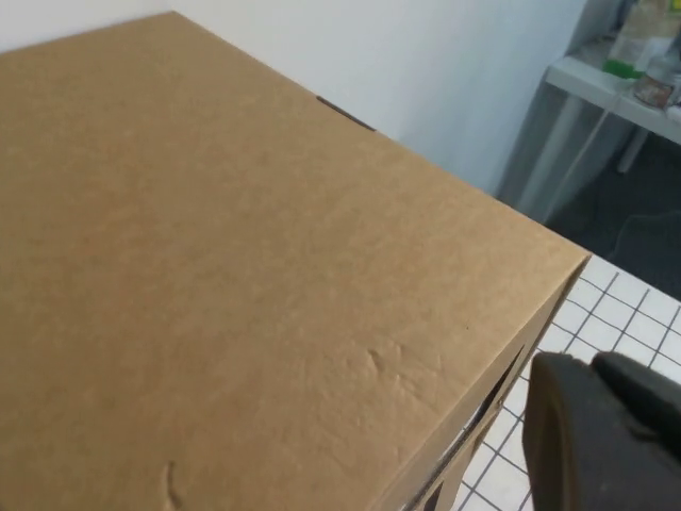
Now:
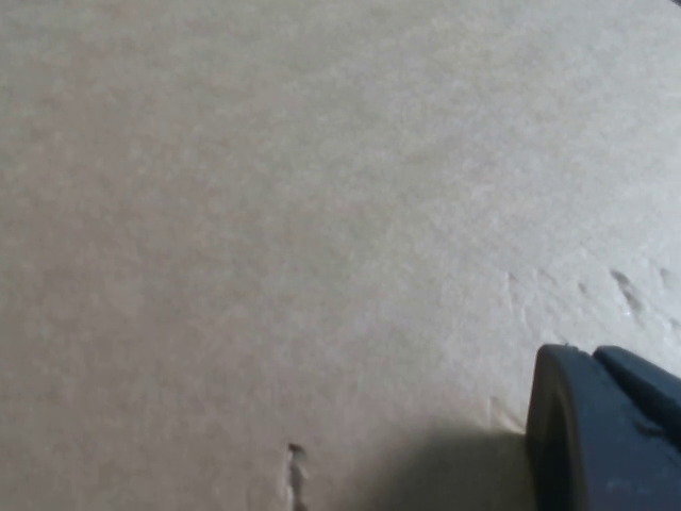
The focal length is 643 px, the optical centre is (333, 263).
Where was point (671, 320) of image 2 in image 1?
[401, 375]
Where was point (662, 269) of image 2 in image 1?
[402, 346]
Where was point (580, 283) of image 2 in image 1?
[347, 360]
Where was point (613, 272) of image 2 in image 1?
[370, 351]
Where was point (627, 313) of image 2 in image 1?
[374, 374]
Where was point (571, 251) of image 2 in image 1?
[345, 342]
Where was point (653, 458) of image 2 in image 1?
on the gripper
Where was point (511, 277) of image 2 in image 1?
[304, 361]
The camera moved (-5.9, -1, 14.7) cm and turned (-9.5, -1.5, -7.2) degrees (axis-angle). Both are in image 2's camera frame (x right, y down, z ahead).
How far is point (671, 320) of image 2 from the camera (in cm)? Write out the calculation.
Same point in image 1: (401, 375)
Lens distortion: small
Without the rotation = (401, 375) rotated by (9.5, 1.5, 7.2) degrees = (409, 276)
Shift in x = 409 − 671 = -262 px
Pixels from centre = 409 − 333 = 76 px
Depth = (focal length × move right − pixels from centre × move ahead) ÷ shift = (643 × (-5.9) − 76 × 14.7) ÷ (-262) = (-3793.7 − 1117.2) ÷ (-262) = -4910.9 ÷ (-262) = 18.7 cm
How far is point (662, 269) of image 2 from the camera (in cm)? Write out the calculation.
Same point in image 1: (402, 346)
Lens distortion: small
Without the rotation = (402, 346) rotated by (9.5, 1.5, 7.2) degrees = (414, 248)
Shift in x = 414 − 662 = -248 px
Pixels from centre = 414 − 333 = 81 px
Depth = (focal length × move right − pixels from centre × move ahead) ÷ shift = (643 × (-5.9) − 81 × 14.7) ÷ (-248) = (-3793.7 − 1190.7) ÷ (-248) = -4984.4 ÷ (-248) = 20.1 cm
